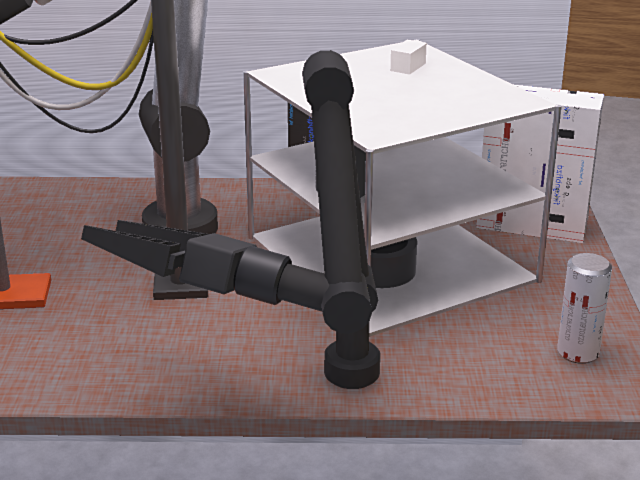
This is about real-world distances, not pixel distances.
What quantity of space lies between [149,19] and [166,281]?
1.226ft

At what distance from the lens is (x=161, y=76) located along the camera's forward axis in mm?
1388

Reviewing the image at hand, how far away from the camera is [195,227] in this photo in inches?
64.77

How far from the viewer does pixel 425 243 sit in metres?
1.656

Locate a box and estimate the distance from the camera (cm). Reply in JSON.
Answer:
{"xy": [531, 158], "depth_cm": 163.3}

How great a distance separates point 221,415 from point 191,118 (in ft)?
1.567

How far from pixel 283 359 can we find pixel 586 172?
21.69 inches

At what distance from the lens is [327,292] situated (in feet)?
3.820

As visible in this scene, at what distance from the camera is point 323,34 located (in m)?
2.020

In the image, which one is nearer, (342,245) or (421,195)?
(342,245)

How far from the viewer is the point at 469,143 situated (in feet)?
6.952

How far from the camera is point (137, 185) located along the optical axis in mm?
1848

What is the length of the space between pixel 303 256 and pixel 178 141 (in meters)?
0.289

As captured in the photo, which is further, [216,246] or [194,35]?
[194,35]

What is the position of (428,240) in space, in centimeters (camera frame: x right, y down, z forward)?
(16.4, 0.1, 166.5)

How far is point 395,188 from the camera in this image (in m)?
1.523

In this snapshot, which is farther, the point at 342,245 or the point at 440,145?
the point at 440,145

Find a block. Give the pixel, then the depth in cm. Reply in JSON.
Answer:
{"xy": [408, 57], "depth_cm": 153.8}

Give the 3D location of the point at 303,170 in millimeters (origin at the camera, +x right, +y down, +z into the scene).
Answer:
(-24, -99, 1575)
